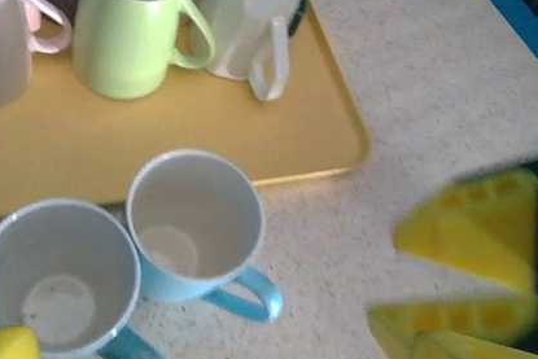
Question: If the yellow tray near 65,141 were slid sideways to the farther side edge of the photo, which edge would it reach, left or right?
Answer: Right

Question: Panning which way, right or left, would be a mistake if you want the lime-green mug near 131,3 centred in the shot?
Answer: Right

